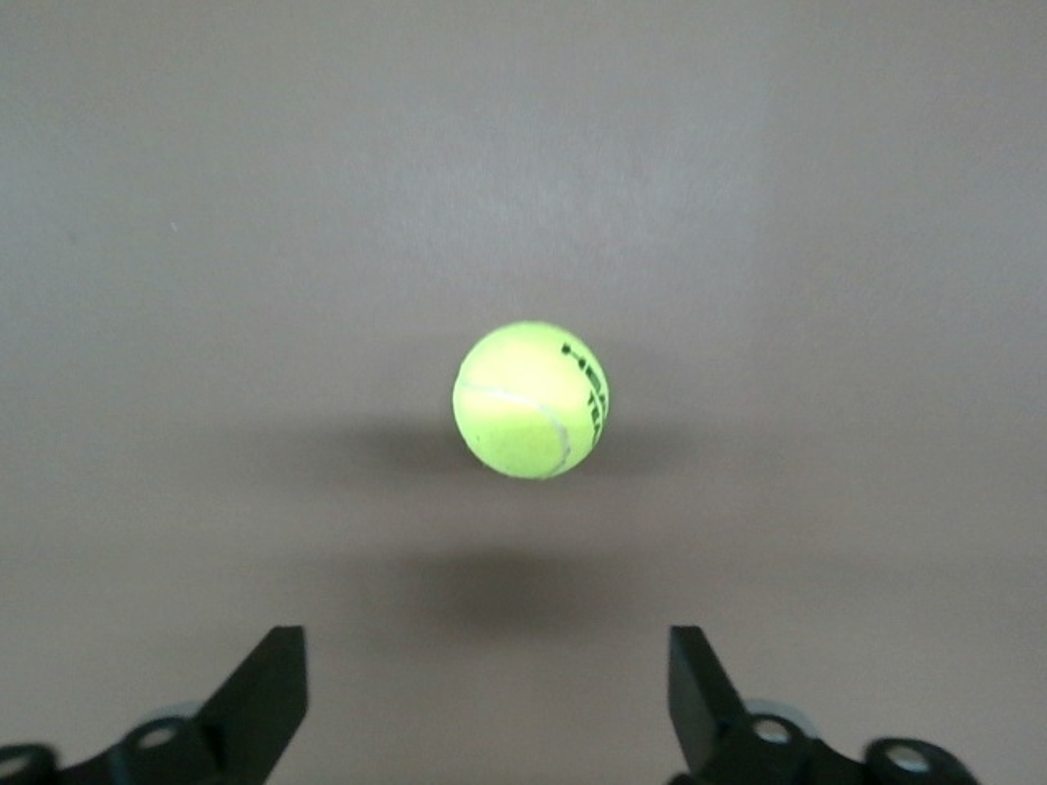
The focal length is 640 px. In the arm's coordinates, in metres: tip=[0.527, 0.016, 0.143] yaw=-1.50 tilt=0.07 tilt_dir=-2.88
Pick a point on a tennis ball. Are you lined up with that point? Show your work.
Tennis ball: pixel (532, 396)
Where the gripper would land: (503, 484)
Offset right in the picture ≈ 0.015 m
Offset up in the picture ≈ 0.050 m
Picture right, in the arm's axes = (cos(yaw), sin(yaw)) = (cos(-1.50), sin(-1.50)) = (0.071, -0.997)
Picture up, in the arm's axes = (-sin(yaw), cos(yaw)) = (0.997, 0.071)
Move = offset right × picture right + offset up × picture up = 0.015 × (0.071, -0.997) + 0.050 × (0.997, 0.071) = (0.051, -0.011) m
New position = tip + move = (0.527, 0.016) + (0.051, -0.011) = (0.578, 0.005) m
Length of the move = √(0.051² + (-0.011)²) = 0.052 m
Lined up (within 0.02 m)? 0.052 ≥ 0.02, so no
